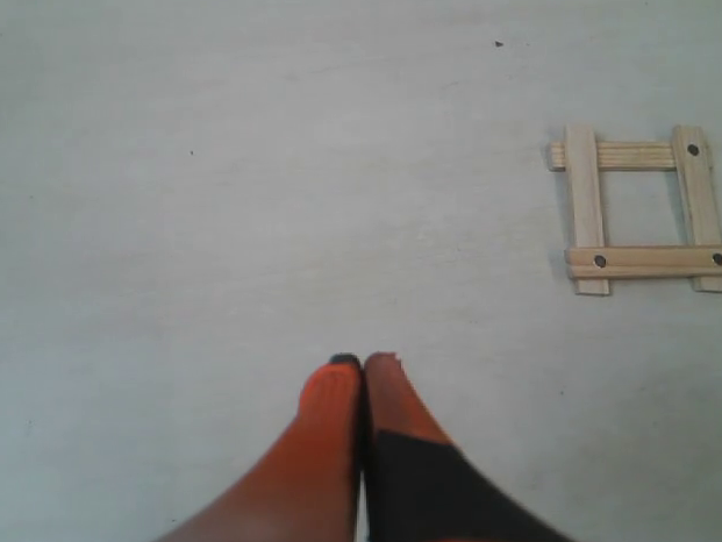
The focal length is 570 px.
### How far away does the pale tabletop located at column 221, row 198 sit from the point where this was shot, in centimetres? Tell me briefly.
33.7 cm, roughly.

### How far away does the spot at pixel column 626, row 105 sit from the point where this was shot, in centimetres? Tell me briefly.
39.5 cm, roughly.

### How far away does the spot at pixel column 228, row 343 sit from the point where this was shot, in centimetres? Tell me briefly.
31.0 cm, roughly.

### How far away does the spot at pixel column 123, row 440 sit from the point where this was shot, in centimetres? Tell me briefly.
28.9 cm, roughly.

### How far away does the spot at pixel column 514, row 397 sit from the point where this was shot, in centimetres? Tell me briefly.
32.0 cm, roughly.

### How far away does the spot at pixel column 557, row 245 sit from the point where this was shot, in centimetres? Tell me briefly.
35.3 cm, roughly.

### If you stretched a string from the pale tabletop located at column 221, row 198 straight to the spot at pixel column 123, row 440, how long would it be, in centimetres? Answer in a sentence.
It comes to 13.9 cm.

### depth of the spot at pixel column 272, row 205
Use centimetres. Answer in a sentence.
I'd say 33.9 cm.

